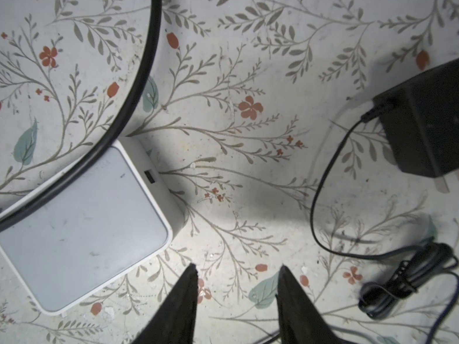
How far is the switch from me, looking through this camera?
about 12.0 cm
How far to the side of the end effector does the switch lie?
9.3 cm to the left
